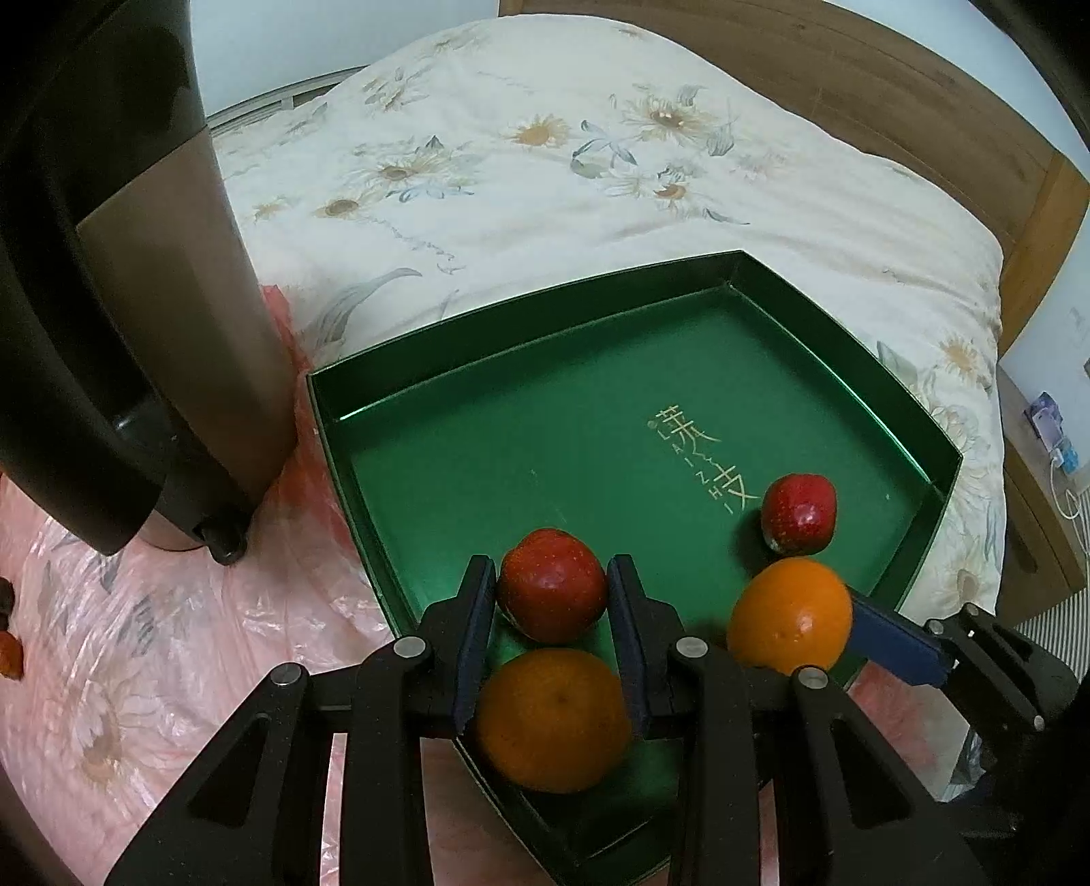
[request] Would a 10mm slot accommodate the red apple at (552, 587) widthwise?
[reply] no
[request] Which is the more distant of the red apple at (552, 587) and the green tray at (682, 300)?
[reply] the green tray
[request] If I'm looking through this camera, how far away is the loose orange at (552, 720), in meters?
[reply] about 0.089m
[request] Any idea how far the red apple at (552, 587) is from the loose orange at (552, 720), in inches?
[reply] about 1.4in
